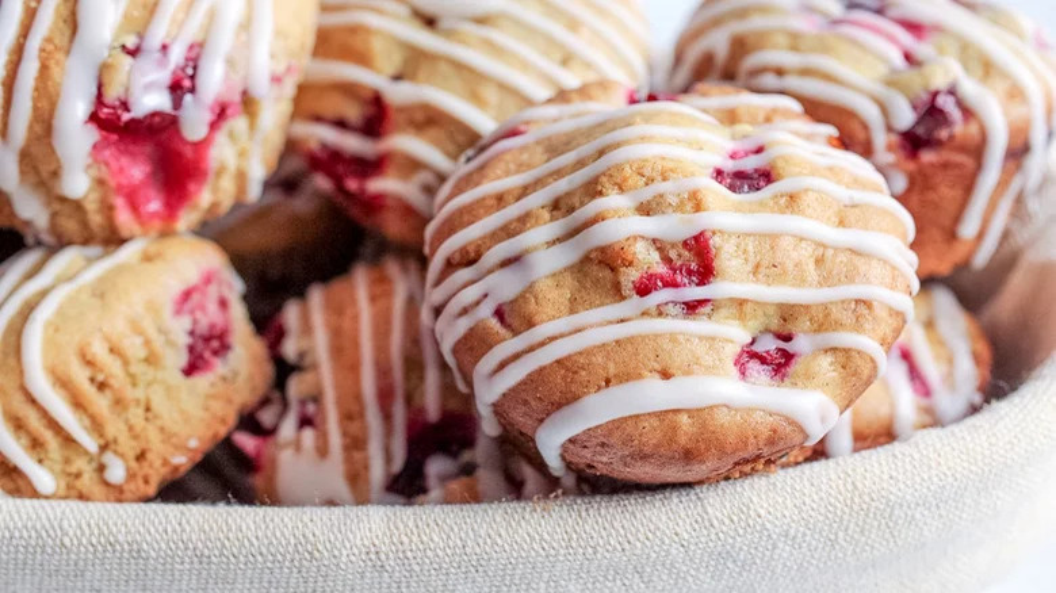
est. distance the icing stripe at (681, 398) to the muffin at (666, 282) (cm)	1.8
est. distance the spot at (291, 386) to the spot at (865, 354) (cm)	10.4
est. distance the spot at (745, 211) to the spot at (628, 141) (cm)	2.1
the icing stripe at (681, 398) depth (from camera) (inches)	8.6
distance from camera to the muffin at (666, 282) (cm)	22.5
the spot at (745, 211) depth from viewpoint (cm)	23.0
